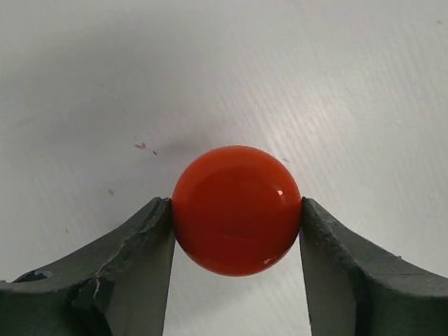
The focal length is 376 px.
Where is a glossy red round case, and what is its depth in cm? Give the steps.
Position in the image: (237, 244)
Opposite edges: (229, 146), (246, 275)
Size in pixels = sqrt((246 - 229)^2 + (275 - 146)^2) = 130 px
True size ≈ 4.7 cm
Depth = focal length * true size / size in pixels = 376 * 4.7 / 130 = 13.6 cm
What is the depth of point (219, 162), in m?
0.134
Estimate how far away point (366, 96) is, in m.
0.198
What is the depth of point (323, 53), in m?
0.193
